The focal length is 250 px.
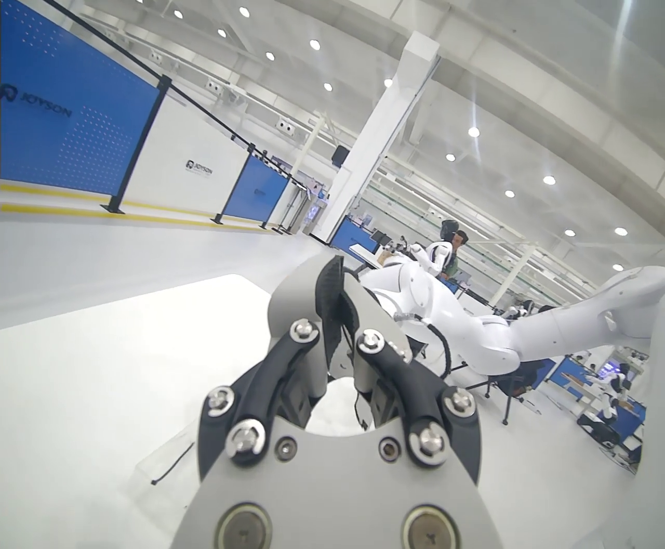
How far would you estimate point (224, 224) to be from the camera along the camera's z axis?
11.028ft

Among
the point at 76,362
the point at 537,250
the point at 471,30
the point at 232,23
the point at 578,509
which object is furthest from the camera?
the point at 537,250

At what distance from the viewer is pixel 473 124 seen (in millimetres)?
4428

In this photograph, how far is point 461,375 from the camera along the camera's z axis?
2905mm

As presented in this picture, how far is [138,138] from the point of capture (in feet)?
6.042

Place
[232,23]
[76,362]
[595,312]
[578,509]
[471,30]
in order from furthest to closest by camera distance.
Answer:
[232,23]
[471,30]
[578,509]
[595,312]
[76,362]

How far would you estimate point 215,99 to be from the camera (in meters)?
4.752

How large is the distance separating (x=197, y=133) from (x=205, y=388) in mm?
2717

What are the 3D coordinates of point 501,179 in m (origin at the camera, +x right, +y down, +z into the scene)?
(3.297, -1.930, 4.935)

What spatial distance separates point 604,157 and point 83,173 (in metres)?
6.435

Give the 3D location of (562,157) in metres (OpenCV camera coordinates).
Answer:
(4.008, -2.086, 4.178)

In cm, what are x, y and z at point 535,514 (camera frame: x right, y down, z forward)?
(124.6, 153.1, 138.7)

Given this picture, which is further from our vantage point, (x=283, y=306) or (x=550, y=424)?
(x=550, y=424)

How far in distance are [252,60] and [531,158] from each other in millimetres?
5717

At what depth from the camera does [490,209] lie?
538.7 cm

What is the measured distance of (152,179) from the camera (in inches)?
85.82

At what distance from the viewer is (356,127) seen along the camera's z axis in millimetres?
5061

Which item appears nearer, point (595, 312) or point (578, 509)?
point (595, 312)

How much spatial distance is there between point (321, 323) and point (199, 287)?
2.004 feet

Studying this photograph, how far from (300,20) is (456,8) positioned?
8.404 feet

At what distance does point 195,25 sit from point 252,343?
6708 millimetres

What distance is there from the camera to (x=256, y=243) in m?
3.418

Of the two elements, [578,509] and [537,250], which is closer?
[578,509]
